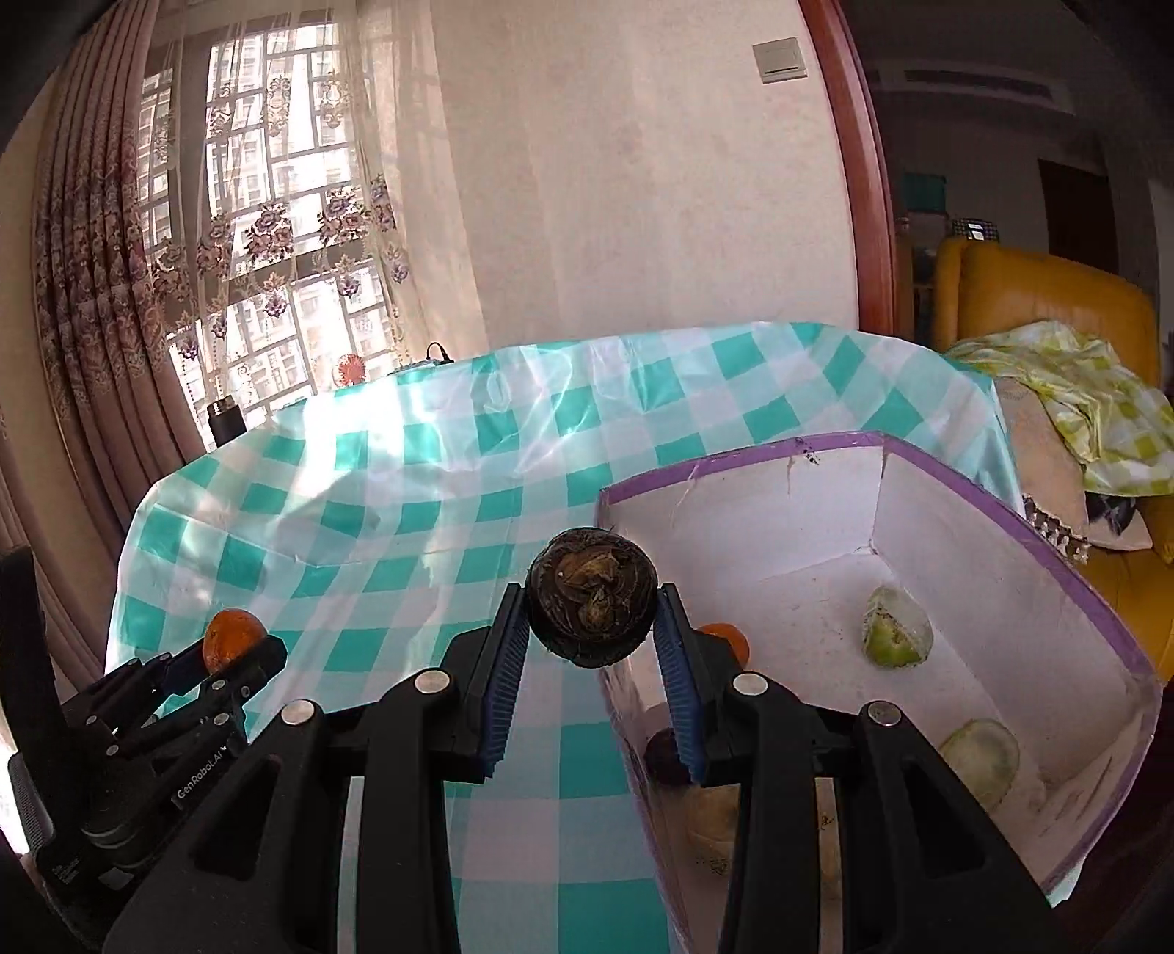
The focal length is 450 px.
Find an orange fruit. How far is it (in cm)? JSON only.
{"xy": [234, 630], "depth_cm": 15.4}
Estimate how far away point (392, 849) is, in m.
0.04
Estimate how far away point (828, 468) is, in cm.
32.2
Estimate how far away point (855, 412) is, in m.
0.40
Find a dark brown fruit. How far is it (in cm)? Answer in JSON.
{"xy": [593, 584], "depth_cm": 11.1}
